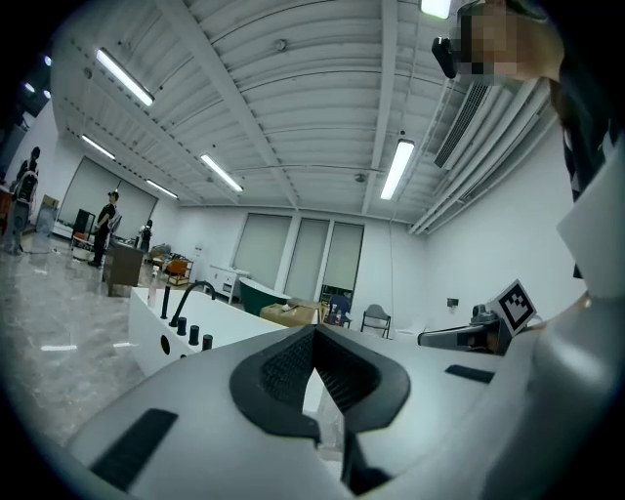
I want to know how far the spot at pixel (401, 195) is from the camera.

Around 2.61 meters.

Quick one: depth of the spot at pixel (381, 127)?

It's about 1.28 meters away.

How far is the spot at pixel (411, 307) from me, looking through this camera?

2.83 meters, roughly.

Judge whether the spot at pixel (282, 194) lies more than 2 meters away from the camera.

Yes

